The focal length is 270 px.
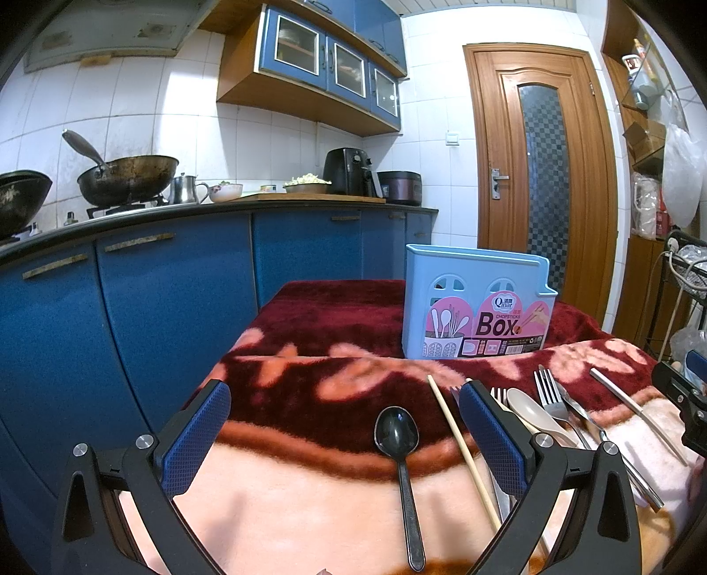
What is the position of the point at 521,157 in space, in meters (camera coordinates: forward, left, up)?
(1.127, -0.963, 0.804)

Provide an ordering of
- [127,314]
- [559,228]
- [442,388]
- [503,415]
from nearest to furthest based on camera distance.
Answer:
[503,415] → [442,388] → [127,314] → [559,228]

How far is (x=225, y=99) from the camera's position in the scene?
2.756 feet

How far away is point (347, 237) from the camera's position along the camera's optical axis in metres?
0.94

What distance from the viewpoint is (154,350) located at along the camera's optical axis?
1.543 ft

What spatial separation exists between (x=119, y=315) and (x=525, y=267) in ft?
2.15

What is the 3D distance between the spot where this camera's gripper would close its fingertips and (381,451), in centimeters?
7.3

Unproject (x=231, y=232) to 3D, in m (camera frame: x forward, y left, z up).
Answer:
(0.582, 0.270, 0.163)

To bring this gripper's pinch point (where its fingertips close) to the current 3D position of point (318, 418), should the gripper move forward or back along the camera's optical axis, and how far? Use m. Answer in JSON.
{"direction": "forward", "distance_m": 0.062}

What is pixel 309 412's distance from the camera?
19.9 cm

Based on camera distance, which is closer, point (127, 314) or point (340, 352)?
point (340, 352)

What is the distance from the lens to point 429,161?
4.789 ft

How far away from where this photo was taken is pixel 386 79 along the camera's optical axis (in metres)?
1.25

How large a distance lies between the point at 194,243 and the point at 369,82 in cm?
132.0

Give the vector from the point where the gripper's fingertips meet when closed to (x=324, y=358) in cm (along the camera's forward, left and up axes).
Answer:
(14.6, 2.4, -2.2)

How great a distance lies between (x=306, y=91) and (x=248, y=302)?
36.81 inches

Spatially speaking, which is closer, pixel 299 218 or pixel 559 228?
pixel 299 218

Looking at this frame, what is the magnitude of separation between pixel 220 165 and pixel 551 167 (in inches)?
65.25

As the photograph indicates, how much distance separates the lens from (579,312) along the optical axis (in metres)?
0.35

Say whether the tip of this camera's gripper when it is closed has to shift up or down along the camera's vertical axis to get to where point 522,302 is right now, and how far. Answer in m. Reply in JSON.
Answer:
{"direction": "up", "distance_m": 0.035}

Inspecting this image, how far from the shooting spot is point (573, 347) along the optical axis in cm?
25.8

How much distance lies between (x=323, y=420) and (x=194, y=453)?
13.0 centimetres

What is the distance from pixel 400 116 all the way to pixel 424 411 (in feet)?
5.97

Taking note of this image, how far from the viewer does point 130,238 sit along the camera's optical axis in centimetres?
39.1

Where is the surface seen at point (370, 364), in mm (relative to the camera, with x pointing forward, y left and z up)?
(263, -22, -60)

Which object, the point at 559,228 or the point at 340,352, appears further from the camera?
the point at 559,228

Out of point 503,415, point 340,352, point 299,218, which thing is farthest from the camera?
point 299,218
